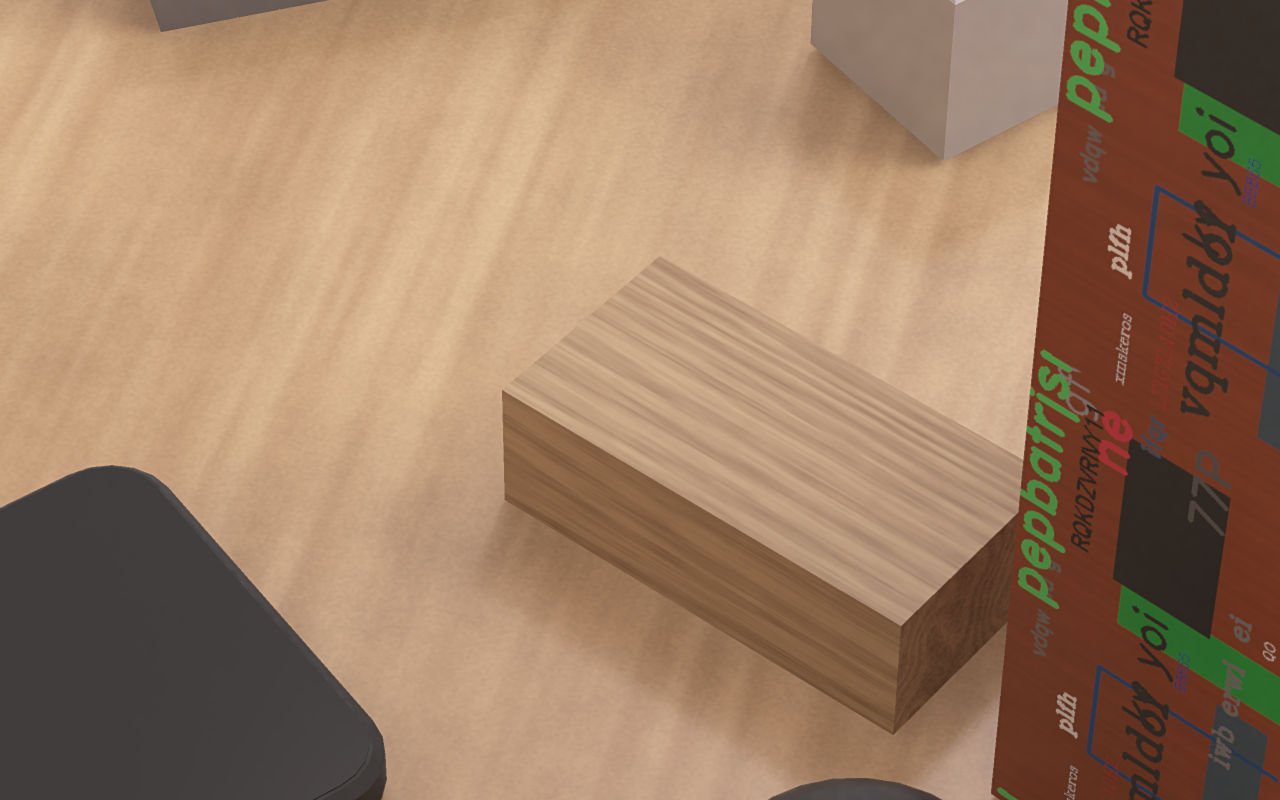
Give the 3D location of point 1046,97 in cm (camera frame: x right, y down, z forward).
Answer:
(6.1, -4.5, 65.7)

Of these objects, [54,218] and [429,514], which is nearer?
[429,514]

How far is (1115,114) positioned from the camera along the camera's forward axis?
0.476m

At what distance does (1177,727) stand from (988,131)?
14.8 cm

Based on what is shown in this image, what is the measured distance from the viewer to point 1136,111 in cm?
47.3

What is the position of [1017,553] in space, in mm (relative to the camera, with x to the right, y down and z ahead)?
(46, 19, 534)

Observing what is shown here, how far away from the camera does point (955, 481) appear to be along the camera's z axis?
0.577 metres

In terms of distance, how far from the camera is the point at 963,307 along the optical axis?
63.1cm

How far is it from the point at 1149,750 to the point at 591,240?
14.1cm

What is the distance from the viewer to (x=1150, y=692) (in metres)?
0.530

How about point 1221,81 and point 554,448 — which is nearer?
point 1221,81

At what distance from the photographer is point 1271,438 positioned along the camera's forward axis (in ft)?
1.601

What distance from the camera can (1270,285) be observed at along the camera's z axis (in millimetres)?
474

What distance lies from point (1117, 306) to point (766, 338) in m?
0.108

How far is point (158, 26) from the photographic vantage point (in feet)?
2.211

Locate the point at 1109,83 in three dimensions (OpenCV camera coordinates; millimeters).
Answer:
(51, -34, 474)

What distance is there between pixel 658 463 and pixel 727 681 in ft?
0.100

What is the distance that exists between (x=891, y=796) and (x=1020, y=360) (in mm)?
123

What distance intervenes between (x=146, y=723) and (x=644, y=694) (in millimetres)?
66

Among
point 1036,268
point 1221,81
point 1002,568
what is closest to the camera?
point 1221,81

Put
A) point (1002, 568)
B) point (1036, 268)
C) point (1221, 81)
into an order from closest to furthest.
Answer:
point (1221, 81)
point (1002, 568)
point (1036, 268)

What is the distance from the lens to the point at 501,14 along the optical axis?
676mm
